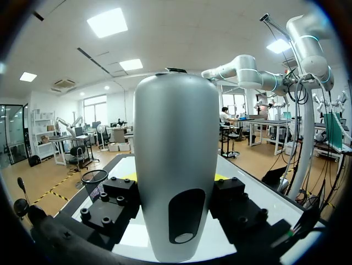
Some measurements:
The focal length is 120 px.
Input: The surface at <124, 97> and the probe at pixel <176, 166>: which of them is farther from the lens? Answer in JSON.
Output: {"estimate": "surface at <124, 97>"}
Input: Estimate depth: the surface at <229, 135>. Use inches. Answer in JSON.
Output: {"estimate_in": 104.0}
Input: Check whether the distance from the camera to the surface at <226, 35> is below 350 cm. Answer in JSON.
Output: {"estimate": true}
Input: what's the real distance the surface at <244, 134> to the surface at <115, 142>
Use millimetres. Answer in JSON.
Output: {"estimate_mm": 4714}
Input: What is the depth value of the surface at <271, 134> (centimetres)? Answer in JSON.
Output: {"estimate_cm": 274.7}
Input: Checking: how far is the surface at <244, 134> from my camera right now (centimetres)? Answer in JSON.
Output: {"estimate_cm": 363.5}
